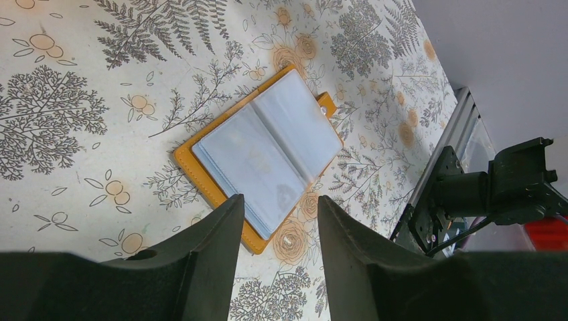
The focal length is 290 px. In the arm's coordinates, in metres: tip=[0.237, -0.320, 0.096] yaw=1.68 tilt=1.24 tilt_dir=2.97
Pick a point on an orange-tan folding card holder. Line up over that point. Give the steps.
Orange-tan folding card holder: at (268, 150)
Spot straight below the gripper: (210, 212)
Gap right in the picture ~ 0.042 m
Gap up in the picture ~ 0.054 m
Picture right, in the arm's axes = (cos(yaw), sin(yaw)) = (cos(1.68), sin(1.68)) = (-0.109, 0.994)
Picture up, in the arm's axes = (-sin(yaw), cos(yaw)) = (-0.994, -0.109)
Move = gap right * picture right + gap up * picture up = 0.042 * (-0.109, 0.994) + 0.054 * (-0.994, -0.109) = (-0.058, 0.036) m
Goal = tip + move = (0.237, -0.320) + (-0.058, 0.036) = (0.179, -0.284) m
Distance to move = sqrt((-0.058)**2 + 0.036**2) = 0.068 m
Lined up before moving (within 0.02 m)? 0.068 >= 0.02, so no
